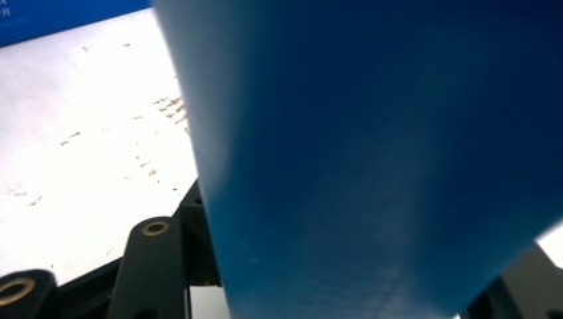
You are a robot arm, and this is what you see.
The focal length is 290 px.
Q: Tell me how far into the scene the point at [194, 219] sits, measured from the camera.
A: Around 8.6 cm.
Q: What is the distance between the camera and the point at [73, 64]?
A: Close to 28.3 cm.
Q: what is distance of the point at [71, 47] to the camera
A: It's 30.6 cm away.
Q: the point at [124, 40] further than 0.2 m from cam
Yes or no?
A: Yes
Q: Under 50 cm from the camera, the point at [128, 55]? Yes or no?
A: Yes
